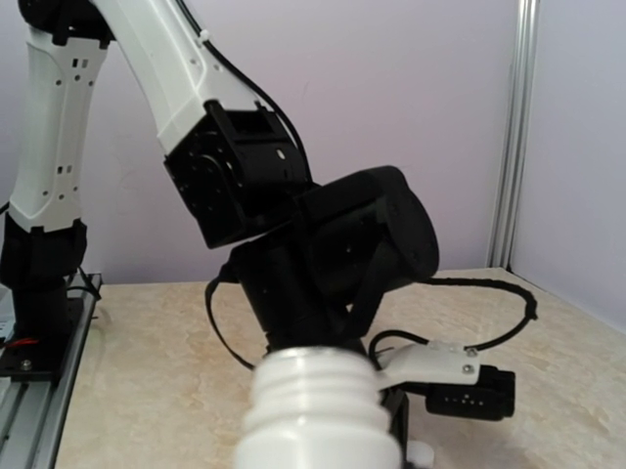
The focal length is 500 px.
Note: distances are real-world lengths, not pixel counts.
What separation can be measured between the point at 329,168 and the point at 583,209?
1.402 feet

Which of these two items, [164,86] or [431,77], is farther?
[431,77]

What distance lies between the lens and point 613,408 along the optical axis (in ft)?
1.486

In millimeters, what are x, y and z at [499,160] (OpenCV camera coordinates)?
(367, -142, 917)

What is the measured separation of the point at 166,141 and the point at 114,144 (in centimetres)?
44.9

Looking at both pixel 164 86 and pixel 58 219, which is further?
pixel 58 219

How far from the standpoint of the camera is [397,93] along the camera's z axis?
823 mm

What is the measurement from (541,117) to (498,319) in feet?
1.328

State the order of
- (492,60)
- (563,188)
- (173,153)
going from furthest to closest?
(492,60), (563,188), (173,153)

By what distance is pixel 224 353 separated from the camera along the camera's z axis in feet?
1.787

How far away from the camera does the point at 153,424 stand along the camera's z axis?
1.336 feet

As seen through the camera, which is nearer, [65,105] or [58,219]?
[65,105]

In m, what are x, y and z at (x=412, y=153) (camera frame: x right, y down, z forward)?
(0.183, -0.142, 0.860)

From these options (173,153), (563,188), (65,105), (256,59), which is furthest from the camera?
(563,188)

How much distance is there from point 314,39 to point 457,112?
293mm

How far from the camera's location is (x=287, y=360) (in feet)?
0.316

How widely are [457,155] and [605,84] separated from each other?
28.8 centimetres

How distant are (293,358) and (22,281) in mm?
477

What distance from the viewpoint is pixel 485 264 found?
3.184ft

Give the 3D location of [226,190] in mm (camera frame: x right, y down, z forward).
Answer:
(-48, -26, 290)

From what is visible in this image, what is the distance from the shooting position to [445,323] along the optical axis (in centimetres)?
65.4

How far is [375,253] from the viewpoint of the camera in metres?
0.257

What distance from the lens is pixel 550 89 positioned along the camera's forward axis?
0.820m
